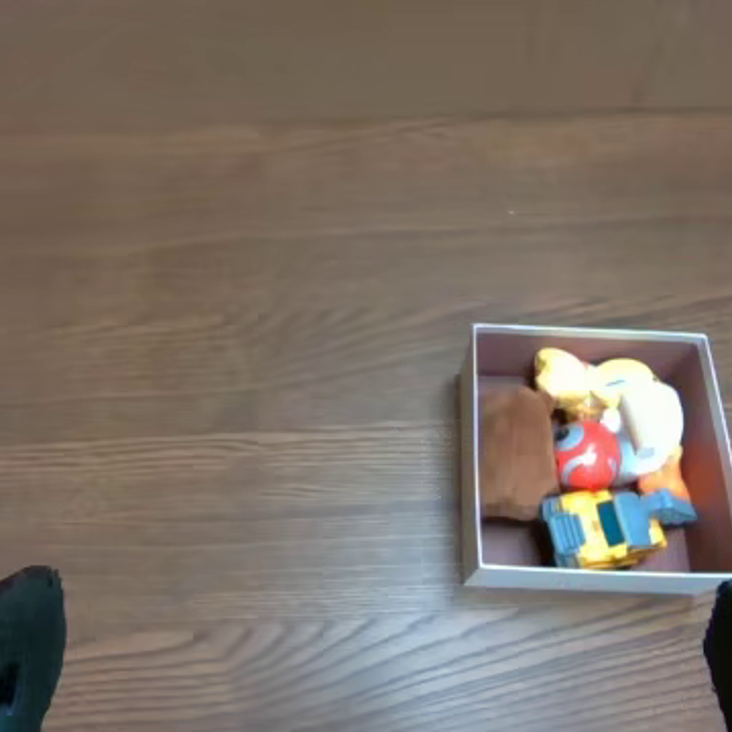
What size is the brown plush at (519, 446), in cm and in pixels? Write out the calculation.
Actual span ≈ 10.1 cm
Edges: (519, 387), (519, 519)
Span in pixels = 519 − 387 = 132 px
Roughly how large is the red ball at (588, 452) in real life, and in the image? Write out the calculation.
Actual span ≈ 5.2 cm
Edges: (588, 421), (588, 489)
Span in pixels = 489 − 421 = 68 px
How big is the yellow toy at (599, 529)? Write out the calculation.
Actual span ≈ 8.0 cm
Edges: (549, 533), (659, 526)
Span in pixels = √((659 − 549)² + (533 − 526)²) = 110 px
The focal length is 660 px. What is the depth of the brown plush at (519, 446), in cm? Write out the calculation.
Distance = focal length × actual span / span in pixels = 660 × 10.1 / 132 = 50.5 cm
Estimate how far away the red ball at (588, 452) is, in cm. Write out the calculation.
Distance = focal length × actual span / span in pixels = 660 × 5.2 / 68 = 50.5 cm
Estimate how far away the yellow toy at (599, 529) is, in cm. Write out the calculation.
Distance = focal length × actual span / span in pixels = 660 × 8.0 / 110 = 48.0 cm
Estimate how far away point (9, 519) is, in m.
0.537
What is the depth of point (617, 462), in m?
0.510
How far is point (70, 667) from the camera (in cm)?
49.2
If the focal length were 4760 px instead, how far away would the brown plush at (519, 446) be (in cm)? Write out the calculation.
Distance = focal length × actual span / span in pixels = 4760 × 10.1 / 132 = 364.2 cm
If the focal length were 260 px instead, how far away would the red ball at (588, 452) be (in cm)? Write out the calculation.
Distance = focal length × actual span / span in pixels = 260 × 5.2 / 68 = 19.9 cm
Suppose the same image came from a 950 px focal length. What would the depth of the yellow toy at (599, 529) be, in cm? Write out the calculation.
Distance = focal length × actual span / span in pixels = 950 × 8.0 / 110 = 69.1 cm
